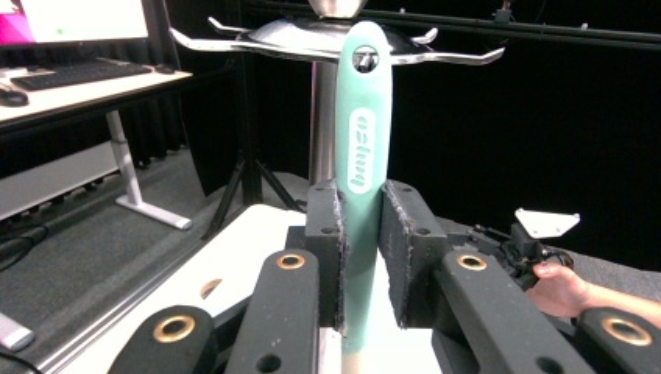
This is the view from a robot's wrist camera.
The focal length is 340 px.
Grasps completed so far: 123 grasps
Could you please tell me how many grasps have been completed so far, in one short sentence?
So far, 123 grasps have been completed.

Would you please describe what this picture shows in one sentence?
A black robotic gripper holds a mint-green handle in front of a metal stand with hooks, with a desk on the left and a person's hand on the right.

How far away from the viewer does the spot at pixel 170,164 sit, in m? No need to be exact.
About 2.4 metres.

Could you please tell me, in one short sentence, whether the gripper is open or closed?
The gripper is closed around a mint-green handle.

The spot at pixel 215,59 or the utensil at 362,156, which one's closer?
The utensil at 362,156.

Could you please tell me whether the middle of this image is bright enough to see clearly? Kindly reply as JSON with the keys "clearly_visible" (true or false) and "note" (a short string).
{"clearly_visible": true, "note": "The middle of the image is well lit, while the backdrop behind it is very dark."}

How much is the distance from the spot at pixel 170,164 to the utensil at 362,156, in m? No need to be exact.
About 2.6 metres.

